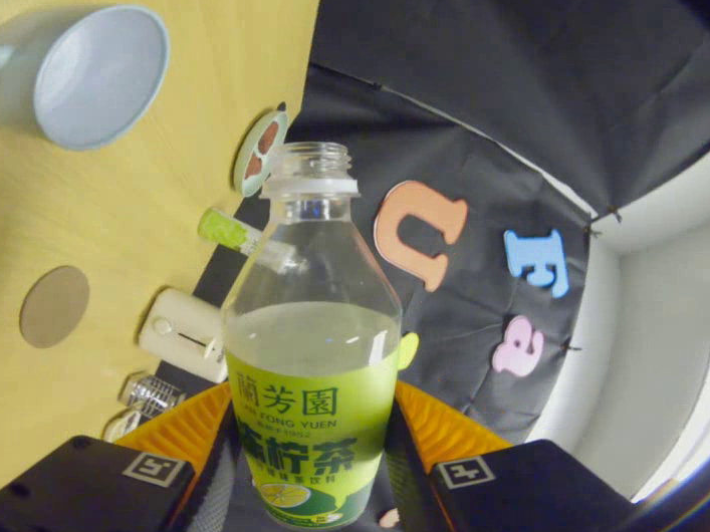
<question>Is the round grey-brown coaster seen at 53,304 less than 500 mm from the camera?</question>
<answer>Yep</answer>
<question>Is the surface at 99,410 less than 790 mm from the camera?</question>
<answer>Yep</answer>
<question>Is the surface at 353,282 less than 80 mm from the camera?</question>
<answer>Nope</answer>
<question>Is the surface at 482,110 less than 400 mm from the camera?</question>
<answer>Nope</answer>
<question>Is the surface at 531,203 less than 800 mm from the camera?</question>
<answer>Nope</answer>
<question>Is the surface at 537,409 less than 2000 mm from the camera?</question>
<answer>Yep</answer>
